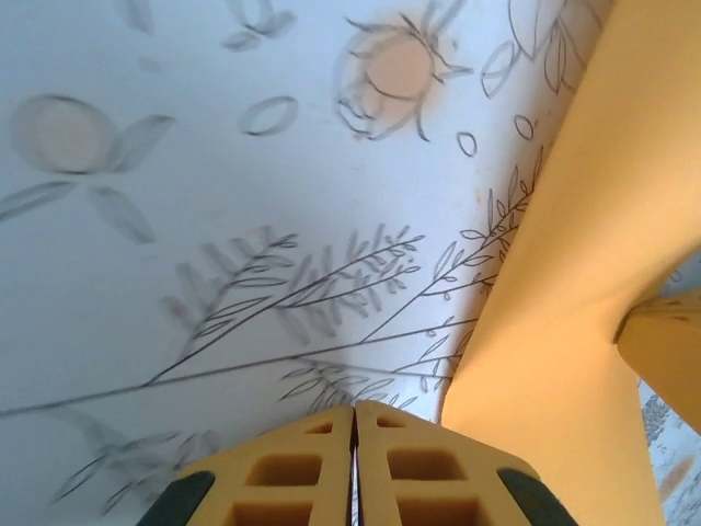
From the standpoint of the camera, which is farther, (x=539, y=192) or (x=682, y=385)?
(x=682, y=385)

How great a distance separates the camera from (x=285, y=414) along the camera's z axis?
0.283 ft

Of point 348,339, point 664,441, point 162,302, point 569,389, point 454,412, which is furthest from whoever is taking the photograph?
point 664,441

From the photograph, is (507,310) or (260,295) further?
(507,310)

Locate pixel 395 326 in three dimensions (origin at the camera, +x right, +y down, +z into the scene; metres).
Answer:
(0.011, 0.013, 0.092)

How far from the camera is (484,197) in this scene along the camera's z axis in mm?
91

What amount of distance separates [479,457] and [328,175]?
0.166 feet

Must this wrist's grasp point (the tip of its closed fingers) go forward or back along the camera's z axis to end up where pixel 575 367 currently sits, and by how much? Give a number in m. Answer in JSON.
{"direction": "forward", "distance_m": 0.047}

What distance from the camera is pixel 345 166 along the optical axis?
0.236 feet

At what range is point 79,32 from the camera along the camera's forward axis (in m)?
0.049

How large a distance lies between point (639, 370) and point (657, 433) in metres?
0.111

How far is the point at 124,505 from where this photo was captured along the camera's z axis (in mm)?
76

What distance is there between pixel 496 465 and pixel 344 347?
0.035 meters

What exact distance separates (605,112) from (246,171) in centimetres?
8.3

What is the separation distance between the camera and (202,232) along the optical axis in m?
0.064

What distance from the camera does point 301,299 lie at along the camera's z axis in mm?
78

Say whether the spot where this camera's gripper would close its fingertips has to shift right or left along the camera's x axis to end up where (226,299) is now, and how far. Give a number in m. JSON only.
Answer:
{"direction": "left", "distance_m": 0.021}

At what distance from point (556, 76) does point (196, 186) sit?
75 millimetres

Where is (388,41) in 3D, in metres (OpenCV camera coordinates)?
(0.007, -0.035, 0.067)

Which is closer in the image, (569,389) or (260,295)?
(260,295)

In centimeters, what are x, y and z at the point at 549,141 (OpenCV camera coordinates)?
(4.5, -2.7, 9.5)

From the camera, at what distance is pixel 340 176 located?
7.2cm

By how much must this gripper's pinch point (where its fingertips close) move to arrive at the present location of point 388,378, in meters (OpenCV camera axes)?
(0.008, -0.009, 0.004)

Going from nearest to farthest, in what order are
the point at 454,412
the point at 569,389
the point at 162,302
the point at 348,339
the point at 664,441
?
the point at 162,302
the point at 348,339
the point at 454,412
the point at 569,389
the point at 664,441

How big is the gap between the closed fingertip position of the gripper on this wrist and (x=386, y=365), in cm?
1.4

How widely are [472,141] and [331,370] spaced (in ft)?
0.175

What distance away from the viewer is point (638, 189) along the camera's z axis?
0.117 m
